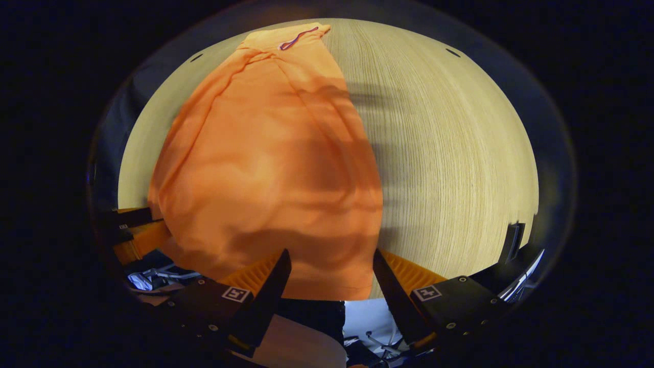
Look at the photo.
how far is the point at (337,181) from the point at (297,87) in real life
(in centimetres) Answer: 12.5 cm.
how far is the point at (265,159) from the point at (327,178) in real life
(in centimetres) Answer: 5.9 cm.
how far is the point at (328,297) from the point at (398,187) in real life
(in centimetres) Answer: 13.7 cm.
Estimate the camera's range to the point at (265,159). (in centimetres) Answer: 13.8 cm.
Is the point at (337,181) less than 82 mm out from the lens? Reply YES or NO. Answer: NO.
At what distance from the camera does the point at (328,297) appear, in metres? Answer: 0.126 m.
